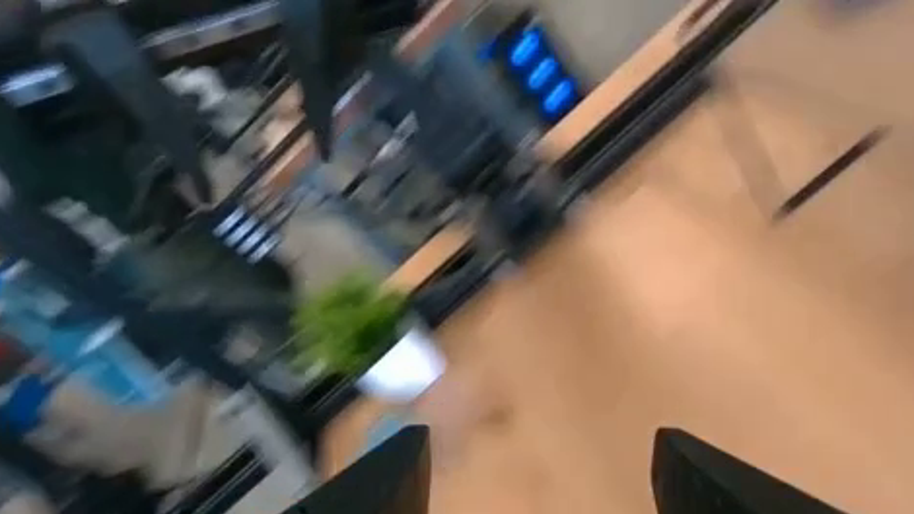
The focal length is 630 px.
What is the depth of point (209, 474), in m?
0.843
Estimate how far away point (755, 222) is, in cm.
51.4
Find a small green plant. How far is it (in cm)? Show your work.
Position in the image: (351, 314)
Edge pixels: (325, 368), (370, 280)
Apparent span = √((370 − 325)² + (368 − 280)²) = 99 px
Actual span ≈ 9.8 cm
Distance from the camera = focal length × actual span ÷ apparent span = 630 × 9.8 ÷ 99 = 62.4 cm
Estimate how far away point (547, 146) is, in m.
0.819
